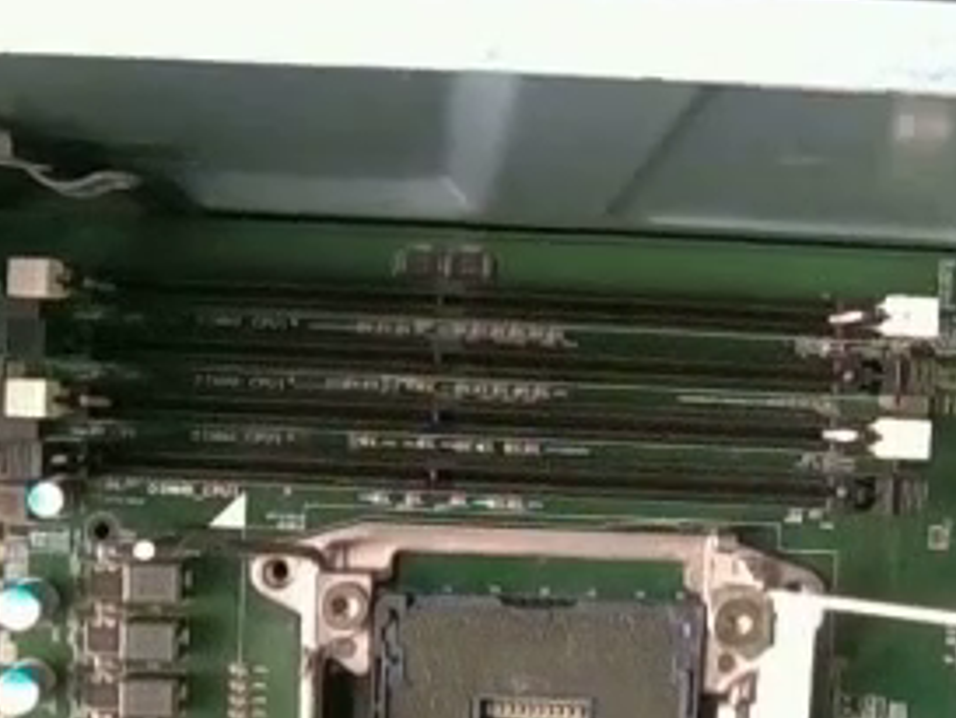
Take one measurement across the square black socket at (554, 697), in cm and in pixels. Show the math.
Real size ≈ 5.9 cm
Edge pixels: (373, 693), (699, 701)
Apparent size = √((699 − 373)² + (701 − 693)²) = 326 px
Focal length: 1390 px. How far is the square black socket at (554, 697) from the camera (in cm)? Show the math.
Distance = focal length × real size / apparent size = 1390 × 5.9 / 326 = 25.2 cm
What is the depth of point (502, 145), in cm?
18.6
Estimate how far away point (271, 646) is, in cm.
25.4
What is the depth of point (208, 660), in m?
0.255
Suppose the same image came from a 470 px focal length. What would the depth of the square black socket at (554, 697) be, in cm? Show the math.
Distance = focal length × real size / apparent size = 470 × 5.9 / 326 = 8.5 cm
